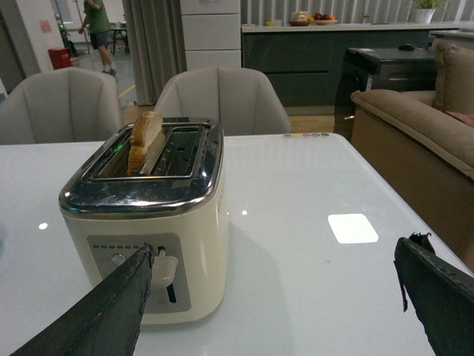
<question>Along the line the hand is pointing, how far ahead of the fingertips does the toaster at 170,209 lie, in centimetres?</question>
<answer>13.2 centimetres</answer>
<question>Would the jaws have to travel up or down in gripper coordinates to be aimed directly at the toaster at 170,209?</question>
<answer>down</answer>
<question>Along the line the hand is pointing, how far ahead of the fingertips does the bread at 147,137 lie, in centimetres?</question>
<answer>24.5 centimetres</answer>
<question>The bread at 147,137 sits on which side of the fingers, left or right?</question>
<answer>left</answer>
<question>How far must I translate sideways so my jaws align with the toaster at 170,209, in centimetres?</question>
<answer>left: 6.6 centimetres</answer>
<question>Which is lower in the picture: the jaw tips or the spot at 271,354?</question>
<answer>the spot at 271,354</answer>
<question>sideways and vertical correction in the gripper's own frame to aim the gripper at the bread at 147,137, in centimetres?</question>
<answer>left: 11.4 centimetres and down: 5.7 centimetres</answer>
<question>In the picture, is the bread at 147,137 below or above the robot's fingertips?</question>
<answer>above</answer>
